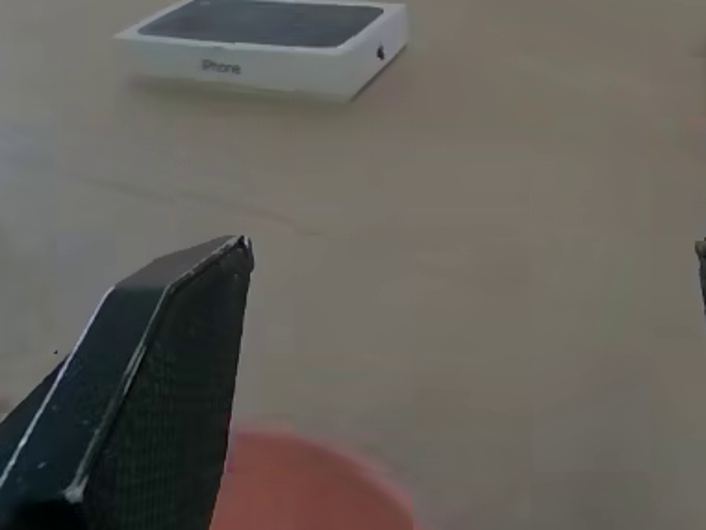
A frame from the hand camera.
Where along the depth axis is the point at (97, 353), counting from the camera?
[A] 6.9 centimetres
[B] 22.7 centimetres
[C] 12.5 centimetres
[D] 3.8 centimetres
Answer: A
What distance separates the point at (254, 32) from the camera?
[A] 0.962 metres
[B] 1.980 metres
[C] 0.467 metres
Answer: C
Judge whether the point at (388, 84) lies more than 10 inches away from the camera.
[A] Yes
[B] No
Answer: A
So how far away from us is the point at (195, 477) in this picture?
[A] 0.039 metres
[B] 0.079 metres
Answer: B
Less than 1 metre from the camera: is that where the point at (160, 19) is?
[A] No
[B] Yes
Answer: B
